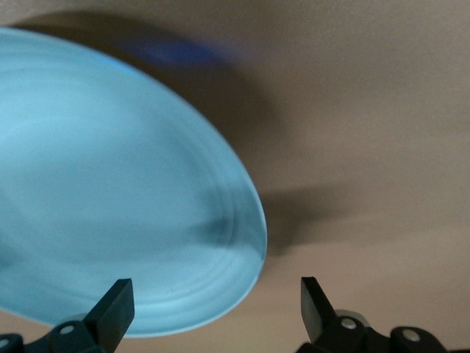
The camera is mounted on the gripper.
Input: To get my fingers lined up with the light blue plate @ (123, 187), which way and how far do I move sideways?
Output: 5.2 centimetres to the left
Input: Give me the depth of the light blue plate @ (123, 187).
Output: 15.7 centimetres
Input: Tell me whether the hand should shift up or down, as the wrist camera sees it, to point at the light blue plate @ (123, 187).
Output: up
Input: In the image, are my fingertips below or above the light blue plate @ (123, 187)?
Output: below
